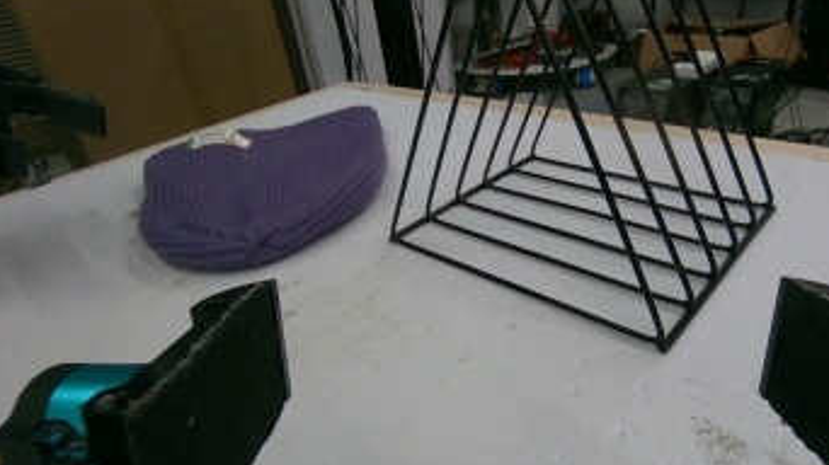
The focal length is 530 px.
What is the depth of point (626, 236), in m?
0.228
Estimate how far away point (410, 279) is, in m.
0.314
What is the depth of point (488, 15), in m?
3.078
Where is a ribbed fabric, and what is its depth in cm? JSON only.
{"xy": [241, 202], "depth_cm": 38.4}
